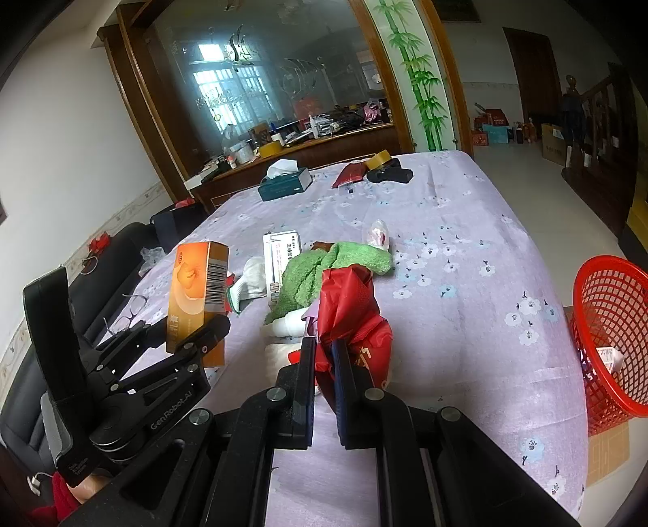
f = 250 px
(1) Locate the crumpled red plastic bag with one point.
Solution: (352,308)
